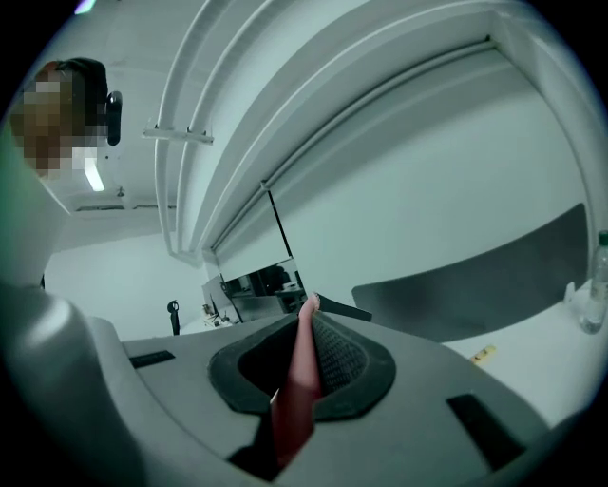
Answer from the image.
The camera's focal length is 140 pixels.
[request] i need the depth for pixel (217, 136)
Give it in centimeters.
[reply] 78.4 cm
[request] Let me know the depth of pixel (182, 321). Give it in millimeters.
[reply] 1908 mm
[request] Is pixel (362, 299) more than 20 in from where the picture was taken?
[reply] no
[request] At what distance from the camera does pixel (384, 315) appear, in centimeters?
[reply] 37.8 cm
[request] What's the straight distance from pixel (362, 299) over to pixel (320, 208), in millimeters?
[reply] 533 mm
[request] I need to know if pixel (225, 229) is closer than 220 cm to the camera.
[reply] yes
